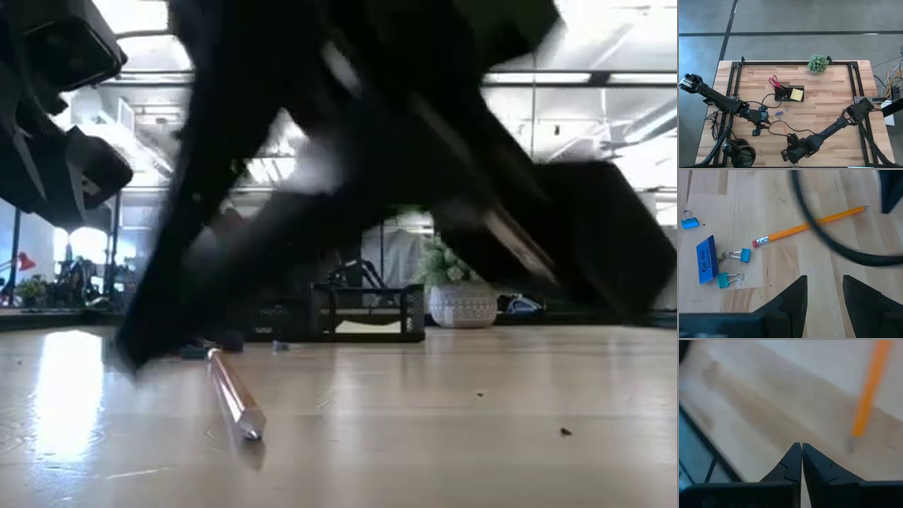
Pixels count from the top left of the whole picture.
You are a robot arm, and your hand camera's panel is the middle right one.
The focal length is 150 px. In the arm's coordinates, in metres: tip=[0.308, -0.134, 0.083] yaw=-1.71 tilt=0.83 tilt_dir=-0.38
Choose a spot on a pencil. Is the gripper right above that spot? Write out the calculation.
Pencil: pixel (797, 229)
Spot straight below the gripper: (804, 299)
Error right in the image ~ -0.014 m
Error up in the image ~ 0.091 m
Image right, in the arm's axes = (cos(yaw), sin(yaw)) = (cos(-1.71), sin(-1.71)) = (-0.139, -0.990)
Image up, in the arm's axes = (-sin(yaw), cos(yaw)) = (0.990, -0.139)
Move = error right * image right + error up * image up = -0.014 * (-0.139, -0.990) + 0.091 * (0.990, -0.139) = (0.092, 0.001) m
New position = tip + move = (0.308, -0.134) + (0.092, 0.001) = (0.400, -0.133) m
Distance to move = sqrt(0.092**2 + 0.001**2) = 0.092 m
Lined up (within 0.02 m)? 0.092 >= 0.02, so no
